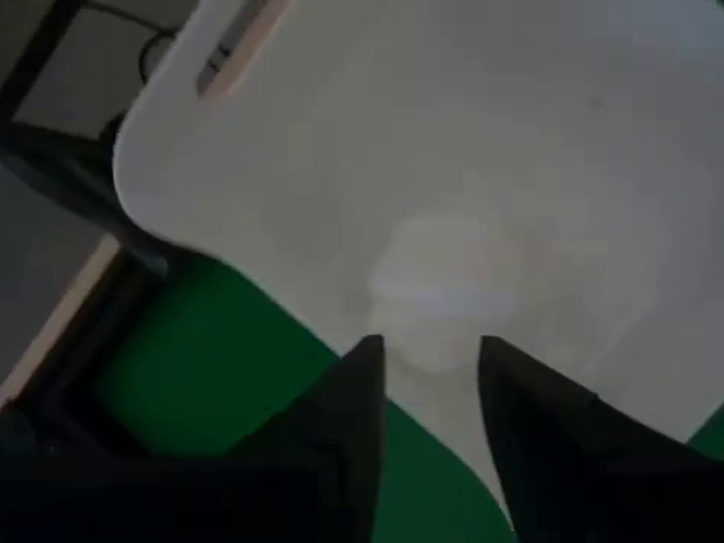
How far is point <109, 338> from the garlic bulb @ <436, 287>? ~6.2 inches.
What distance is there between point <495, 420> and point <0, 222>? ~62.0 inches.
Of point <385, 46> and point <20, 225>, which lies nearer to the camera? Point <385, 46>.
In three-dimensional space, how far apart are point <385, 46> and point <20, 225>? ~56.3 inches.
I want to know how far point <0, 222> is from the camera. ~52.3 inches.
At what distance from the camera does the garlic bulb @ <436, 287> appear? ~8.0 inches.
